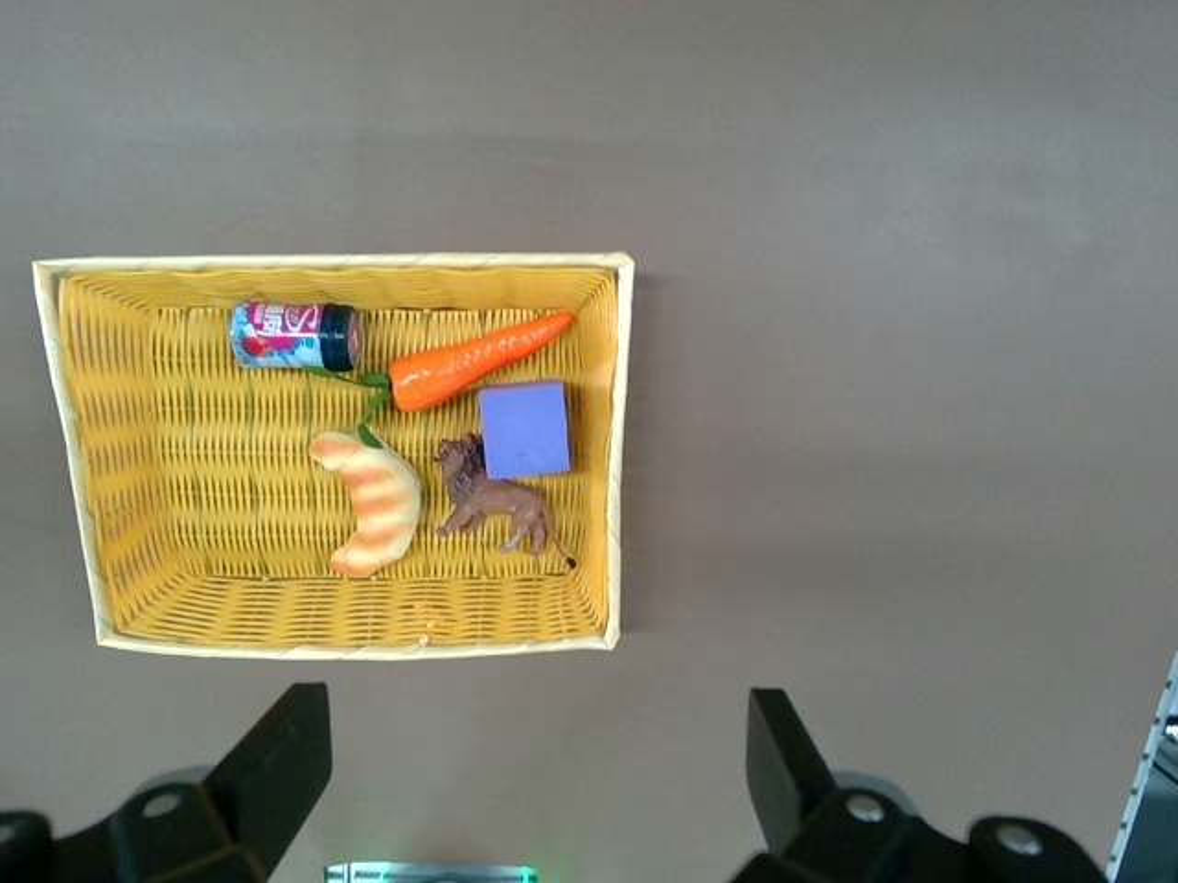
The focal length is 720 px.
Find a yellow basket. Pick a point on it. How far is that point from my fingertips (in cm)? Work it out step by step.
Where the fingertips would meet: pixel (546, 703), depth ≈ 16.4 cm
Yellow basket: pixel (210, 519), depth ≈ 56.4 cm
Forward = object depth - fingertip depth = 56.4 - 16.4 = 40.0 cm
Right of the fingertips ≈ -29.4 cm
Down from the fingertips ≈ 0.0 cm
Total distance = sqrt(forward^2 + right^2 + down^2) = sqrt(40.0^2 + (-29.4)^2 + 0.0^2) = 49.6 cm
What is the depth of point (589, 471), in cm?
54.3
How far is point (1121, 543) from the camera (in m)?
0.616
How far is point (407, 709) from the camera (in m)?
0.614
